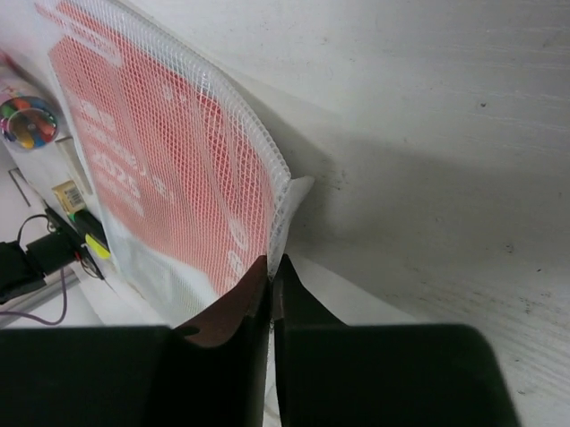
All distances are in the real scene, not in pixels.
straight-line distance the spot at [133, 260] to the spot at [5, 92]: 17 cm
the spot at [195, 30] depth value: 12 cm
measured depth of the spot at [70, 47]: 20 cm
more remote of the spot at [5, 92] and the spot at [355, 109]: the spot at [5, 92]
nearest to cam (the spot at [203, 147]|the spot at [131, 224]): the spot at [203, 147]
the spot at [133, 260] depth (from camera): 35 cm
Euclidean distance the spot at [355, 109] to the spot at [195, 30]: 7 cm
